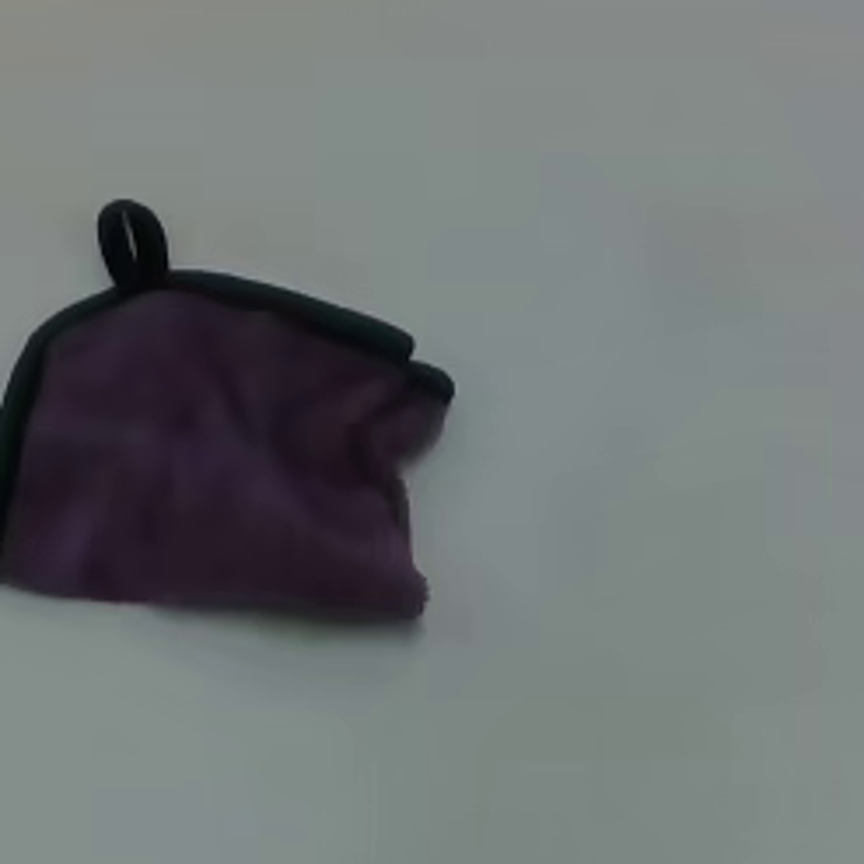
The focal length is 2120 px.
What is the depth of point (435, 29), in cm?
68.3
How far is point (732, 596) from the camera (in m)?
0.571
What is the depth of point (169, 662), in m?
0.550
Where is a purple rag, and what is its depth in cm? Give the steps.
Location: (211, 432)
Endpoints: (8, 388), (428, 443)
Size in pixels = sqrt((428 - 8)^2 + (443 - 388)^2) = 424 px
Actual size ≈ 11.5 cm
Depth = focal length * actual size / size in pixels = 2120 * 11.5 / 424 = 57.5 cm
